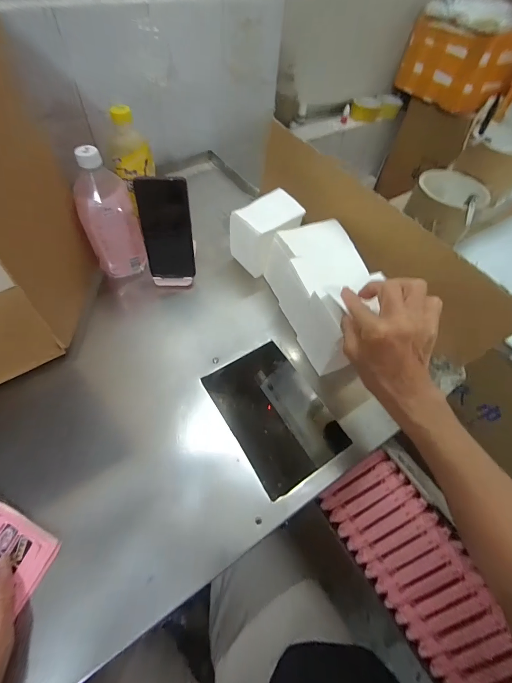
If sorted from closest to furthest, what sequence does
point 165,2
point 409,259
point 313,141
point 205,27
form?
point 409,259 < point 165,2 < point 205,27 < point 313,141

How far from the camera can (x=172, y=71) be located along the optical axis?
54.1cm

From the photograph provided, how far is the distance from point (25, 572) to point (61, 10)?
2.399ft

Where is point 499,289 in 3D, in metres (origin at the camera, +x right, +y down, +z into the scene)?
(0.263, -0.061, 0.353)

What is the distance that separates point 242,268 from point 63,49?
1.516 ft

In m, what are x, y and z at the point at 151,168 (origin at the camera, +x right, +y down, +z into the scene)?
(-0.177, -0.291, 0.474)

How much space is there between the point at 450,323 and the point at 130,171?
51.3 centimetres

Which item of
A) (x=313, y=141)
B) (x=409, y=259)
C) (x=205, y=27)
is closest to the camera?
(x=409, y=259)

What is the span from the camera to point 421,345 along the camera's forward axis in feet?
1.027

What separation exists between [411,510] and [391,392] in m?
0.197

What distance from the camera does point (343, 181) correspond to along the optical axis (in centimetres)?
44.1

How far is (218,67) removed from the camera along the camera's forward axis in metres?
0.585

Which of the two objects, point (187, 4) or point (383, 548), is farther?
point (187, 4)

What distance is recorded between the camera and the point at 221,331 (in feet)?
1.601

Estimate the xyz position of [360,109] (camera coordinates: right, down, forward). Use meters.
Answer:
(0.332, -0.757, 0.942)

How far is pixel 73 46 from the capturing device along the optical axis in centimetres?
43.4

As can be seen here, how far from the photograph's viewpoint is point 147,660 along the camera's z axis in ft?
1.384

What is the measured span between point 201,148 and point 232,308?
45.0 cm

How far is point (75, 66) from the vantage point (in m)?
0.456

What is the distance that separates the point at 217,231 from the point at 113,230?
209 millimetres

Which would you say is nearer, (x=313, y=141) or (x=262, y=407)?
(x=262, y=407)

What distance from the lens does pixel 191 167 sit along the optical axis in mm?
693

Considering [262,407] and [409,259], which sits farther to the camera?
[262,407]
